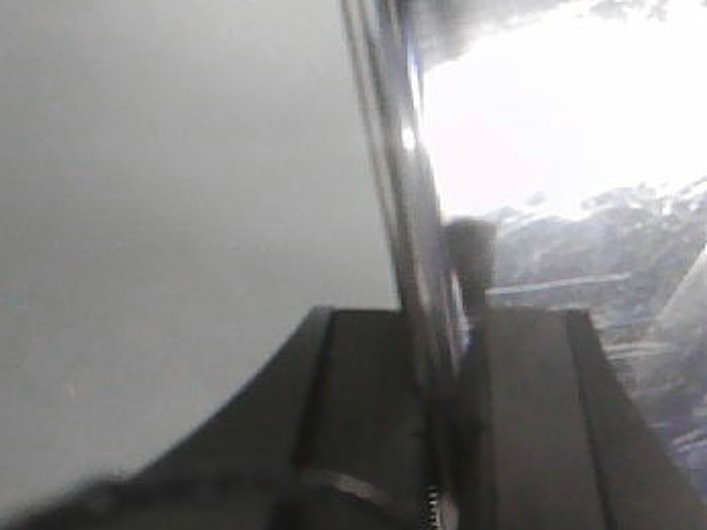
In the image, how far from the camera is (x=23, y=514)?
0.701m

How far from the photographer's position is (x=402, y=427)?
99 mm

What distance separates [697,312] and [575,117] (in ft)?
0.137

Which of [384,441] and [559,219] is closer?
[384,441]

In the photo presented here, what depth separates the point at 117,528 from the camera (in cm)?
7.3

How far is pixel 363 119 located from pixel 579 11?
0.626 ft

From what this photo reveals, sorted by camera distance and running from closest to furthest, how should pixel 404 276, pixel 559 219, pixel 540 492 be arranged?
1. pixel 540 492
2. pixel 404 276
3. pixel 559 219

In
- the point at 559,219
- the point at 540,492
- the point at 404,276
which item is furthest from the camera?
the point at 559,219

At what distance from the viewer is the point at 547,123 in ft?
0.553

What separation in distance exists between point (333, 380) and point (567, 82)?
0.086 metres

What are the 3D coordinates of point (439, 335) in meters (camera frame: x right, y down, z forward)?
(0.010, 0.008, 0.113)

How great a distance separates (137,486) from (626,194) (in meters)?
0.119

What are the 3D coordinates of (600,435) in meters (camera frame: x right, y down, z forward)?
(0.023, 0.016, 0.095)

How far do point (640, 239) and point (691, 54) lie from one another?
0.114 ft

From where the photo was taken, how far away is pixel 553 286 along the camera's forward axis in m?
0.167

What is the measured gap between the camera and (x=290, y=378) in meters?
0.104

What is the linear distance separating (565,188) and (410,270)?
5.9 centimetres

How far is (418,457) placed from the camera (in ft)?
0.312

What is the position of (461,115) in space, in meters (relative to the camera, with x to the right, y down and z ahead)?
(0.018, -0.025, 0.163)

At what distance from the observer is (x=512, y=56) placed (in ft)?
0.545

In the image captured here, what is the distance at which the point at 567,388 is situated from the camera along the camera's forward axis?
10.3 cm

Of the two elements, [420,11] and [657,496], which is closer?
[657,496]
